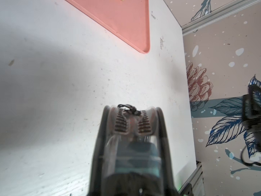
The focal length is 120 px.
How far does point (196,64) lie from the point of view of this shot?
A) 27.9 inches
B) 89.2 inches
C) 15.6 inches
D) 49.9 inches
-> A
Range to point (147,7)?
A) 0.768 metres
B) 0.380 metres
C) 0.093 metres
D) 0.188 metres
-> B
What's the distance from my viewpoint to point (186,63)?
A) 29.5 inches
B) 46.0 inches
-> A
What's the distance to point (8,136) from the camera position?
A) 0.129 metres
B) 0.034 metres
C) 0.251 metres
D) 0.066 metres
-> A
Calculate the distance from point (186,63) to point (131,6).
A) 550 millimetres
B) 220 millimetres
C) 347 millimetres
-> A
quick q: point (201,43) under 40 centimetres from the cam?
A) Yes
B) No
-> B
